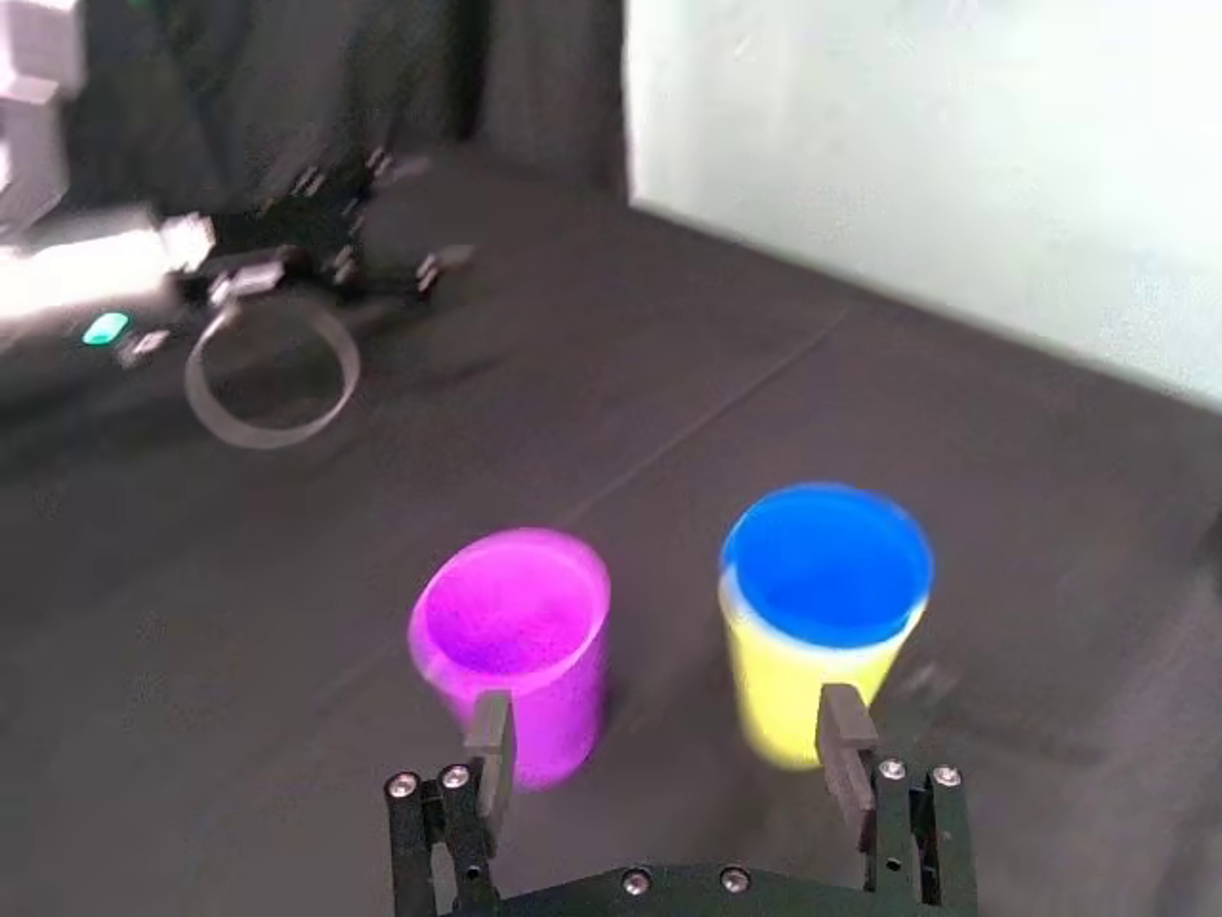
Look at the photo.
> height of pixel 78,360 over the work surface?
Its height is 0.000 metres.
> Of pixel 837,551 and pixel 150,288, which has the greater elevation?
Pixel 150,288 is higher.
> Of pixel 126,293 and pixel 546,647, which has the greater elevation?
It's pixel 126,293.
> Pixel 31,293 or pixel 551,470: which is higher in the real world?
It's pixel 31,293.
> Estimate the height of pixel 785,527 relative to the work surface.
It's 0.085 metres up.
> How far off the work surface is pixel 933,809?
Its height is 0.151 metres.
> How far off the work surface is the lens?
It's 0.282 metres up.
